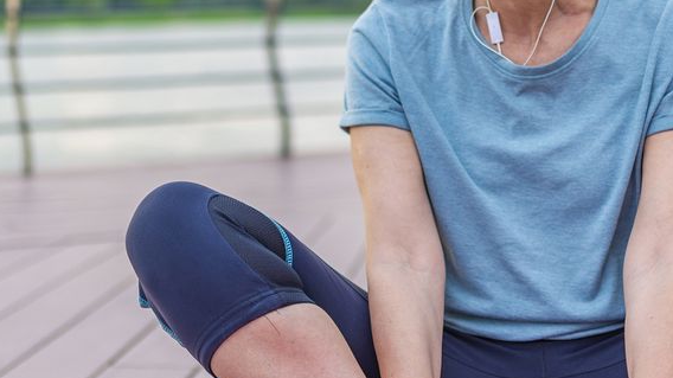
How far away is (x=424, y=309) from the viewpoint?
1379mm

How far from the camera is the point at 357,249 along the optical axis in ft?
10.1

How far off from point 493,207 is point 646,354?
265 mm

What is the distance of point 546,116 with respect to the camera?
4.82ft

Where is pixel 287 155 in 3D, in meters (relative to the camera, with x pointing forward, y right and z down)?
(4.90, -0.21, -0.14)

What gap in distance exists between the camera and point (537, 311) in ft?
4.76

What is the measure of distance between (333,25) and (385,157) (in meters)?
14.9

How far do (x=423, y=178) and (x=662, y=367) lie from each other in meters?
0.38

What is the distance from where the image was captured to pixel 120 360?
2233mm

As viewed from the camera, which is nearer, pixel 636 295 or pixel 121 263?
pixel 636 295

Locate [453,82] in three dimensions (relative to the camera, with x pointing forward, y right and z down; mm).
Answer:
(1498, 150, -137)

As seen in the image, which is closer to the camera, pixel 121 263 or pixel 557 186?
pixel 557 186

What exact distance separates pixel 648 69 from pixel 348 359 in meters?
0.51

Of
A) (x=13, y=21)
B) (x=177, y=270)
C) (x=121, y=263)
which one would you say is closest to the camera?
(x=177, y=270)

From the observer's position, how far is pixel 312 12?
205 inches

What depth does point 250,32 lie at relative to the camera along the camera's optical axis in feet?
54.6

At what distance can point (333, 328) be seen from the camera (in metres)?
1.35

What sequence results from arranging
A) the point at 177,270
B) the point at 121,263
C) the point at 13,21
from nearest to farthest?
the point at 177,270 → the point at 121,263 → the point at 13,21

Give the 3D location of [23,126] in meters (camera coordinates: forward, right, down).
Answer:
(4.73, -1.28, -0.26)

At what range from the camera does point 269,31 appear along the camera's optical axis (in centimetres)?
508

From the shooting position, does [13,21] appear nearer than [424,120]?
No

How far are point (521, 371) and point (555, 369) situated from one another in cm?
4

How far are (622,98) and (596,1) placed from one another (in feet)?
0.53
